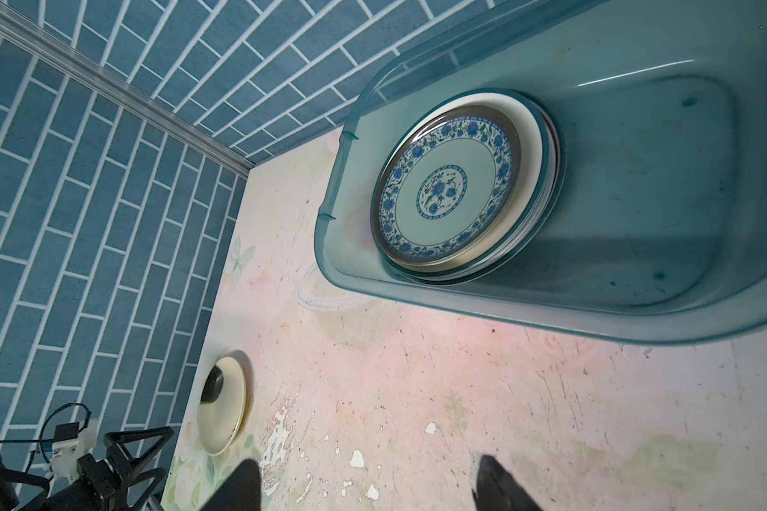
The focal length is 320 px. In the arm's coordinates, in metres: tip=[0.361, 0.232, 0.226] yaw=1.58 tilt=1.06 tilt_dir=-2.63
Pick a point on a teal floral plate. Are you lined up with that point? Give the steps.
Teal floral plate: at (446, 180)
Going straight down, the gripper lands at: (542, 449)
Offset right in the image ~ -0.029 m
Offset up in the image ~ 0.227 m
Image right, in the arm's axes = (cos(yaw), sin(yaw)) = (cos(1.58), sin(1.58)) = (-0.009, 1.000)
Image up, in the arm's axes = (-sin(yaw), cos(yaw)) = (-1.000, -0.009)
Move = offset right * image right + offset up * image up = -0.029 * (-0.009, 1.000) + 0.227 * (-1.000, -0.009) = (-0.227, -0.031) m
Goal = tip + move = (0.361, 0.232) + (-0.227, -0.031) = (0.134, 0.201) m
Length of the move = sqrt((-0.227)**2 + (-0.031)**2) = 0.229 m
Lined up (within 0.02 m)? 0.229 >= 0.02, so no
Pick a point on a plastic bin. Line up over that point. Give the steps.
Plastic bin: at (661, 258)
Going straight down, the gripper lands at: (542, 449)
Offset right in the image ~ 0.102 m
Offset up in the image ~ 0.120 m
Image right, in the arm's axes = (cos(yaw), sin(yaw)) = (cos(1.58), sin(1.58)) = (-0.009, 1.000)
Image up, in the arm's axes = (-sin(yaw), cos(yaw)) = (-1.000, -0.009)
Move = offset right * image right + offset up * image up = 0.102 * (-0.009, 1.000) + 0.120 * (-1.000, -0.009) = (-0.121, 0.101) m
Goal = tip + move = (0.361, 0.232) + (-0.121, 0.101) = (0.240, 0.333) m
Length of the move = sqrt((-0.121)**2 + 0.101**2) = 0.158 m
Lined up already (within 0.02 m)? 0.158 >= 0.02, so no
